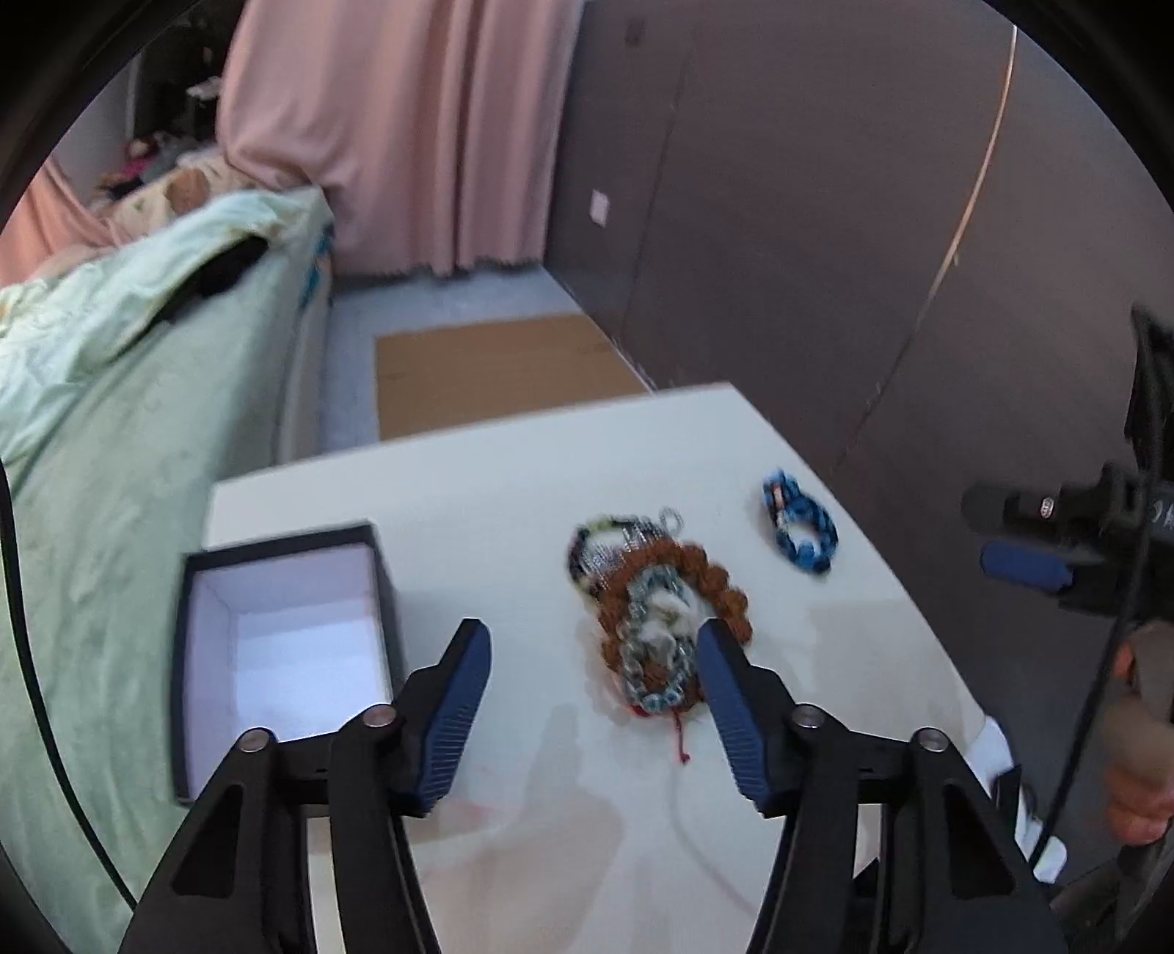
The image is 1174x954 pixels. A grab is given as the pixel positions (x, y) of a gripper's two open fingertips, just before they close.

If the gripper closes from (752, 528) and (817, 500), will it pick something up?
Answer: Yes

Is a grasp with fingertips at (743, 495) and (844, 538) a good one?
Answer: Yes

